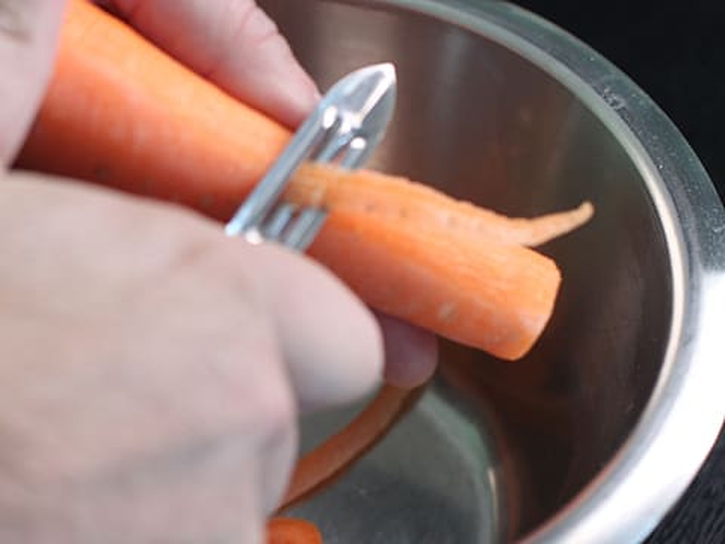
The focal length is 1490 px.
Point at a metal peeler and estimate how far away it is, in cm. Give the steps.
Pixel: (325, 144)
Edges: (251, 242), (391, 65)
Span in pixels = √((391 - 251)² + (242 - 65)²) = 226 px
Physical span ≈ 5.5 cm
Distance from the camera = focal length × physical span / span in pixels = 1490 × 5.5 / 226 = 36.3 cm
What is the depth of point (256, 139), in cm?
35.9
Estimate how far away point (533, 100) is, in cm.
45.8
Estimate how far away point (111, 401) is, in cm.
25.5
